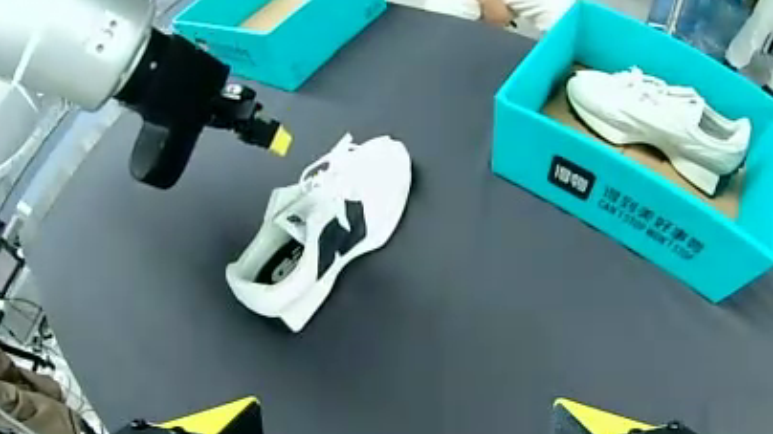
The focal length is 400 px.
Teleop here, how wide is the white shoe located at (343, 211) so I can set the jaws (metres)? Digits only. 0.122
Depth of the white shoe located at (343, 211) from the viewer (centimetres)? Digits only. 46.5
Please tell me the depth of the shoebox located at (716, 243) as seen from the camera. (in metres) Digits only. 0.349
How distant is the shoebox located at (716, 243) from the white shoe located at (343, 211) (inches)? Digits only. 17.1
